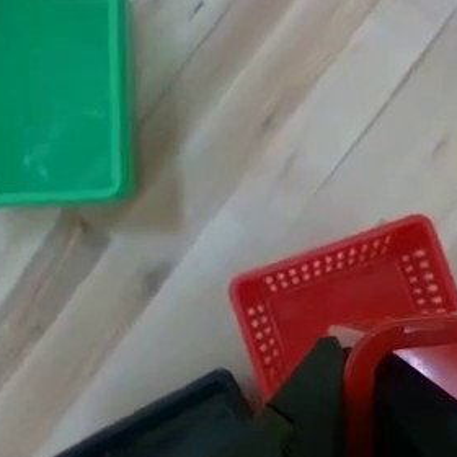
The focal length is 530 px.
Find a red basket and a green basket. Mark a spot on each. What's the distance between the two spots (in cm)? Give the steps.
Red basket: pixel (372, 279), depth ≈ 33.2 cm
Green basket: pixel (17, 36), depth ≈ 34.5 cm
Gap in the image plane ≈ 28.2 cm
Depth gap = 34.5 - 33.2 = 1.3 cm
Distance = √(gap in the image plane² + depth gap²) = √(28.2² + 1.3²) = 28.2 cm
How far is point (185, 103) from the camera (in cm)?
34.8
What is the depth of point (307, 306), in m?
0.332
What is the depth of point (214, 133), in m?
0.347
